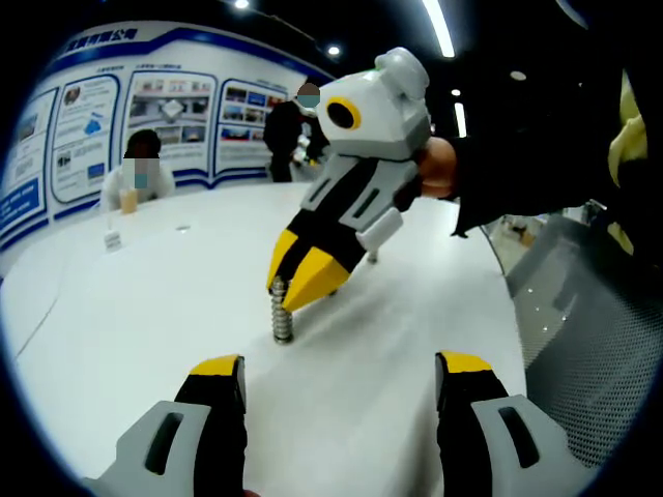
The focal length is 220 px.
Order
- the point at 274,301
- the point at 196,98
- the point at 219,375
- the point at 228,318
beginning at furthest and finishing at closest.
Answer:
the point at 196,98, the point at 228,318, the point at 274,301, the point at 219,375

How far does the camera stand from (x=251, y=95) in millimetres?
1913

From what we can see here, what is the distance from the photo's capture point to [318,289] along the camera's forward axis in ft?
0.458

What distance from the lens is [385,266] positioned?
0.321 meters

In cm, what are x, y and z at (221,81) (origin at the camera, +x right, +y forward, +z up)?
(-119.9, 151.9, 180.7)

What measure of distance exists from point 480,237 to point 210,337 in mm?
700

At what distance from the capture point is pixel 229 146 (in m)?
1.995

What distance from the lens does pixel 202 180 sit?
188.2 cm

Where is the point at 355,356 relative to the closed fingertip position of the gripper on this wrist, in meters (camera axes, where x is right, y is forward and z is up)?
(0.012, 0.046, -0.023)

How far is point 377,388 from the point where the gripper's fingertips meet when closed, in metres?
0.048

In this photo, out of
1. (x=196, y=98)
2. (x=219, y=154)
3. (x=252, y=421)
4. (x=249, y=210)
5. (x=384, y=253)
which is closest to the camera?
(x=252, y=421)

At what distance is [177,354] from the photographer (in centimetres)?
12.9

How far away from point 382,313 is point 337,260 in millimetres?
111

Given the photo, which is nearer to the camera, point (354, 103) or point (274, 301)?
point (354, 103)

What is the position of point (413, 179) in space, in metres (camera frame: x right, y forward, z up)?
(0.053, 0.137, 0.051)

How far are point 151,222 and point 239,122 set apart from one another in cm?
216.1

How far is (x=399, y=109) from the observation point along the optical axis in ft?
0.371

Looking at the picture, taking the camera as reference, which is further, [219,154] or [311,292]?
[219,154]

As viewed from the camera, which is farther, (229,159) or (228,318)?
(229,159)

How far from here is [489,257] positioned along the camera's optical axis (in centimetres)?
41.6

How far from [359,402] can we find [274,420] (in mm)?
58

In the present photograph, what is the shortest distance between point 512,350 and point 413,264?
0.679ft

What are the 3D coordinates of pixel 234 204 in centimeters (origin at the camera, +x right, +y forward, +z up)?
(-32.3, 63.6, 15.9)

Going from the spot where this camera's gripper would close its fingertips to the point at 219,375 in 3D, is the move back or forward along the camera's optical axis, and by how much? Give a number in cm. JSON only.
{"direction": "back", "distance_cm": 4.2}

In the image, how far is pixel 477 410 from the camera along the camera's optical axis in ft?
0.173

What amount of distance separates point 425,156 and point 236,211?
0.528 metres

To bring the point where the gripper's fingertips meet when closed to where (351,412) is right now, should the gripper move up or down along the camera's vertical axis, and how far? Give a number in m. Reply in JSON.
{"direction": "down", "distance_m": 0.043}
